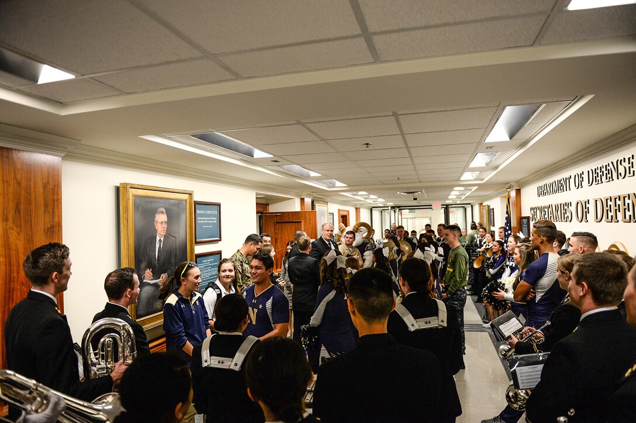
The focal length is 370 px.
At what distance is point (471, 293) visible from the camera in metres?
8.86

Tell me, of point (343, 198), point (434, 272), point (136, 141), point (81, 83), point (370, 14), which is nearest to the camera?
point (370, 14)

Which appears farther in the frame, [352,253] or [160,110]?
[352,253]

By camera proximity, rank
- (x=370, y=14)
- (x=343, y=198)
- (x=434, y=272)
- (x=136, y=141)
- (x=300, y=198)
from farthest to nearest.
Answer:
(x=343, y=198) > (x=300, y=198) > (x=434, y=272) > (x=136, y=141) > (x=370, y=14)

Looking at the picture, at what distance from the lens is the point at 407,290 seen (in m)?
2.32

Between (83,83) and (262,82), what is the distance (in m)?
1.10

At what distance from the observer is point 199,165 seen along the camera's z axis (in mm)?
5125

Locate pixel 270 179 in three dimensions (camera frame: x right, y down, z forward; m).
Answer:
(-0.88, -0.60, 6.79)

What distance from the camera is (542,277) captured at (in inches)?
127

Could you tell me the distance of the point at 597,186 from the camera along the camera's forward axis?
4477 millimetres

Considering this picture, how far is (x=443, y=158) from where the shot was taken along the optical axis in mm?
5477

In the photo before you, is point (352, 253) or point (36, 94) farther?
point (352, 253)

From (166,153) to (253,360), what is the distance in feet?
11.8

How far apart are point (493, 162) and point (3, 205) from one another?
6.27 metres

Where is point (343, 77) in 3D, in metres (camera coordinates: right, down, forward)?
(0.15, -0.80, 2.21)

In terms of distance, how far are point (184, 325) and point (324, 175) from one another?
4799 millimetres

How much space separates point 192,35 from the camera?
69.8 inches

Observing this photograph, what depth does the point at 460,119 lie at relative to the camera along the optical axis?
3.36m

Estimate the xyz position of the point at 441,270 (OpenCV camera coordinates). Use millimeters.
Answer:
(2328, 1111, 6941)

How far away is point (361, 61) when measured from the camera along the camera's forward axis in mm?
2109

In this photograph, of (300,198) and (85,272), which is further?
(300,198)

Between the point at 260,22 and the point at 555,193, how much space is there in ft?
20.2

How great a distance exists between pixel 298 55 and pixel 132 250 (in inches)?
125
